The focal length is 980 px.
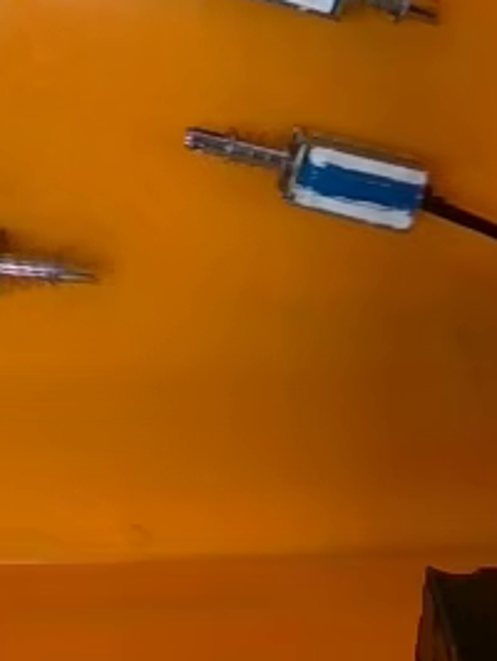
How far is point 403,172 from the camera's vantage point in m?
0.214

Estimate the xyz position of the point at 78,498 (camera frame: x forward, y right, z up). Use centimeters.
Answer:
(26.0, -4.4, -4.2)

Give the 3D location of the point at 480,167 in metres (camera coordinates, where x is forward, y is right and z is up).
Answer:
(0.228, 0.054, 0.038)

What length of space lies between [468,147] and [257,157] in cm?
5.0

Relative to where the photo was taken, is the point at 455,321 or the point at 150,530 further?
the point at 150,530

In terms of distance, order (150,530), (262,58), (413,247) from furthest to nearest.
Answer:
(150,530) → (413,247) → (262,58)

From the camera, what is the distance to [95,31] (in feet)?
0.692

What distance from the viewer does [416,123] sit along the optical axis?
0.730 feet

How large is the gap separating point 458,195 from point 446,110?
21 millimetres

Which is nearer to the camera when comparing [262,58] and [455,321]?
[262,58]

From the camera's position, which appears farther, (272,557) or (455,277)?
(272,557)

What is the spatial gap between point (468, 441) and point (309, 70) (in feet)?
0.338

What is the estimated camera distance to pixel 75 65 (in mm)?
214

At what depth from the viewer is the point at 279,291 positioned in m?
0.239

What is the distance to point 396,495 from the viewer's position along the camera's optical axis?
26.3cm

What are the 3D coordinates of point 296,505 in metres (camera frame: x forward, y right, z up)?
(0.263, 0.012, -0.044)

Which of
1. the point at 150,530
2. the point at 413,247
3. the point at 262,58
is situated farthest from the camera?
the point at 150,530

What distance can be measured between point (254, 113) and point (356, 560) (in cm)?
12.1

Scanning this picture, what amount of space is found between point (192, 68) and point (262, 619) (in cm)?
13.3

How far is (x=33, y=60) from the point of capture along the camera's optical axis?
21.3 cm

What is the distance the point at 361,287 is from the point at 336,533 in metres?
0.068

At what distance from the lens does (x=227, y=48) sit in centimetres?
21.4

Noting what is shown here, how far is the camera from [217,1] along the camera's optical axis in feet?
0.687
